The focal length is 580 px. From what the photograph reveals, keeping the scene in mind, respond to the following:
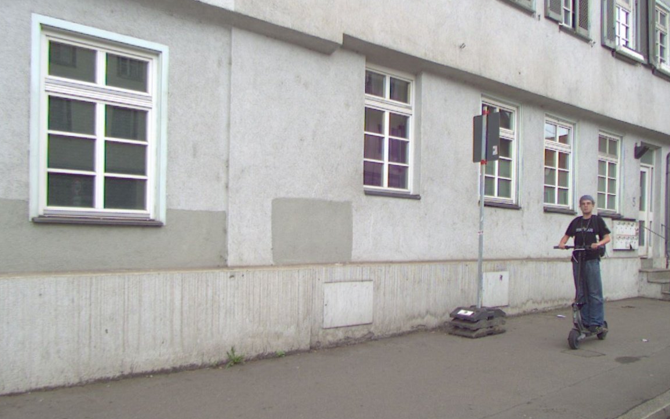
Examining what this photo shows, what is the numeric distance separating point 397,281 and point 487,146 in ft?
7.24

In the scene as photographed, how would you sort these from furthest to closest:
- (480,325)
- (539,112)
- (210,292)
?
(539,112) → (480,325) → (210,292)

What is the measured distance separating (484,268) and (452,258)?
2.38 ft

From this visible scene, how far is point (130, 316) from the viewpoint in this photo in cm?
514

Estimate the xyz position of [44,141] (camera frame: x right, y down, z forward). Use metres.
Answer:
(-2.53, -0.56, 4.96)

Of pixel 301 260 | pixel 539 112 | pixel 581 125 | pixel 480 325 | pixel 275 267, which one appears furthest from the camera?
pixel 581 125

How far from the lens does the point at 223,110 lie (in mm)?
6052

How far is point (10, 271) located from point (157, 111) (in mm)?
1964

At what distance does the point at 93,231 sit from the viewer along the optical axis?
202 inches

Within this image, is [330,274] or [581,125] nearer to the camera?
[330,274]

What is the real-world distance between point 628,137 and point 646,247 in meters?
2.67

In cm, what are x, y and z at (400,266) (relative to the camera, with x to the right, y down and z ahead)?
(85, 73, 759)

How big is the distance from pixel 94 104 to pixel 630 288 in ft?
37.3

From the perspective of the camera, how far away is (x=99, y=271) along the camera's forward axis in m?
5.05

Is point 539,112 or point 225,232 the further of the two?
point 539,112

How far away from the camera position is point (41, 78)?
4952 mm

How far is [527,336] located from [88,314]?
5450 millimetres

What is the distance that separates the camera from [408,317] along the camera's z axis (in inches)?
302

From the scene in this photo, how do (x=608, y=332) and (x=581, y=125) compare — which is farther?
(x=581, y=125)

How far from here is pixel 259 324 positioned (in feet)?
19.8

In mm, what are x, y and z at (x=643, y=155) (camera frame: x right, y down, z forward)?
(6808, -1150, 13016)

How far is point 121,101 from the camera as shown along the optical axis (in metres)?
5.42

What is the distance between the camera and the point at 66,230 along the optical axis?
16.3 feet
